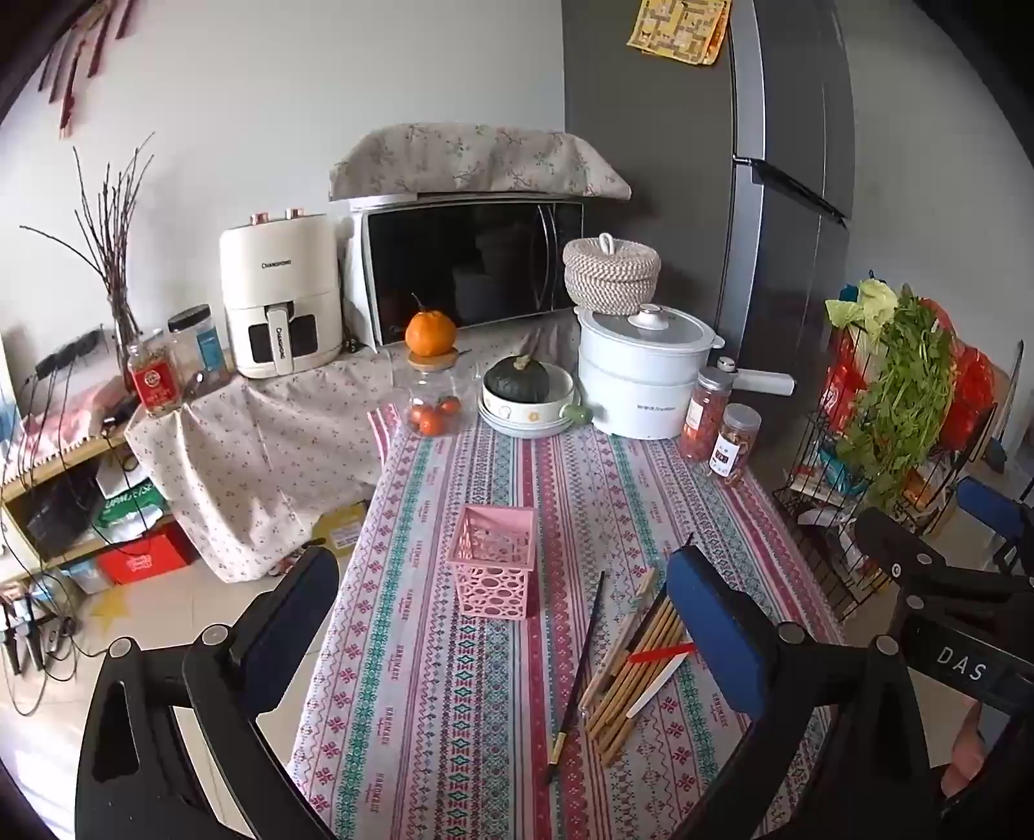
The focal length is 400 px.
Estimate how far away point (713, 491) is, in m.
0.551
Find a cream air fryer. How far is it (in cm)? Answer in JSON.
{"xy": [282, 296], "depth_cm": 59.3}
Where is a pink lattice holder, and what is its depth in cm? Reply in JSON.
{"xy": [493, 541], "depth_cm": 42.5}
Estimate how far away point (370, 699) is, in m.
0.308
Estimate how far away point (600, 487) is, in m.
0.568
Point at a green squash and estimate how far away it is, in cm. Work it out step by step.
Pixel: (518, 377)
Edges: (484, 379), (548, 379)
Apparent size = 548 - 484 = 64 px
Real size ≈ 10.7 cm
Depth = focal length · real size / apparent size = 400 · 10.7 / 64 = 66.9 cm
